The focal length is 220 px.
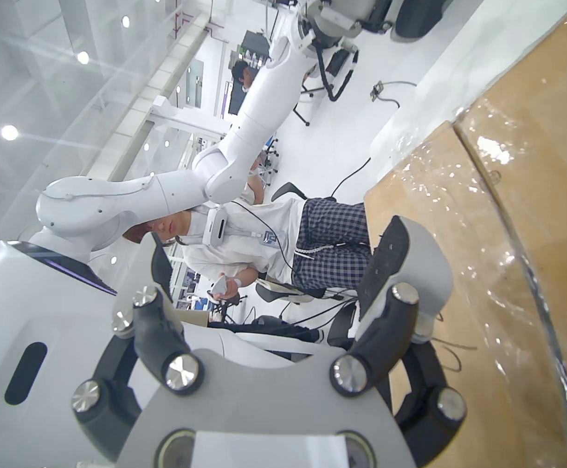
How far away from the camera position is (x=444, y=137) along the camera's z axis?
16.6cm

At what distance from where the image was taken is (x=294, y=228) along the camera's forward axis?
3.086 ft

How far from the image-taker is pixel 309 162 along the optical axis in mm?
2458

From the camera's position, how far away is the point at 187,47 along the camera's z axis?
15.264 feet

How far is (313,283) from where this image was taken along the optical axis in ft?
2.915

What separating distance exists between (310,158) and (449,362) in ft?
8.207

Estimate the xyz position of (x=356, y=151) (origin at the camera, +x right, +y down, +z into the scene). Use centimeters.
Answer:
(54.1, -62.0, 164.8)

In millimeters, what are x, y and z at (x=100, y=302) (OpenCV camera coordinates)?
(-273, 103, 314)

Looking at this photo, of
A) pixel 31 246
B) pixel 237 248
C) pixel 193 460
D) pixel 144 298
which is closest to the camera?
pixel 193 460

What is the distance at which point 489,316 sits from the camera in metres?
0.126

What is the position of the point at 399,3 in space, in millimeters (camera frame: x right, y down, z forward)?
(122, -241, 203)

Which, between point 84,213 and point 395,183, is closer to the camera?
point 395,183

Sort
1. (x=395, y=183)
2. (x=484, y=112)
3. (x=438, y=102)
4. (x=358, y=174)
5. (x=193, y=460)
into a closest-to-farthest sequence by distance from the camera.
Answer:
1. (x=193, y=460)
2. (x=484, y=112)
3. (x=395, y=183)
4. (x=438, y=102)
5. (x=358, y=174)

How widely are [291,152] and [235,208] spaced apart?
8.152 ft

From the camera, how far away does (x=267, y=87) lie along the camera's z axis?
1.152ft

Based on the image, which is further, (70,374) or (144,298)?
(70,374)

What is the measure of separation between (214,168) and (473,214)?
1.413 ft

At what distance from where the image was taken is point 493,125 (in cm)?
13.3

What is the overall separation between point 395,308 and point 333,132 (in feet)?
7.388

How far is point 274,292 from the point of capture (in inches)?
41.16

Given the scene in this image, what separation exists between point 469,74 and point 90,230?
66.3cm

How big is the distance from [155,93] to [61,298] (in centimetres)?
590.2
